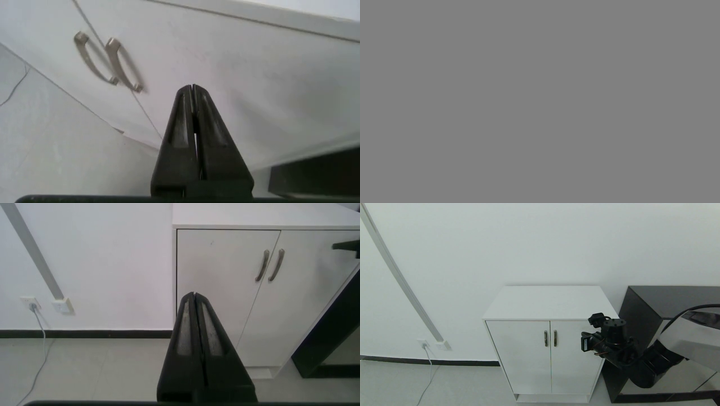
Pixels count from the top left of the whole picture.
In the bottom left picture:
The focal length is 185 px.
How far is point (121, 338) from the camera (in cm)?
126.8
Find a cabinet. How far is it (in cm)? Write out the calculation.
Position in the image: (225, 282)
Edges: (176, 290), (340, 290)
Size in the image = 340 - 176 = 164 px
Real size: about 57.1 cm
Distance from the camera = focal length * real size / size in the image = 185 * 57.1 / 164 = 64.4 cm
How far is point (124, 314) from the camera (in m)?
1.144
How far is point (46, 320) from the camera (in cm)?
117.0
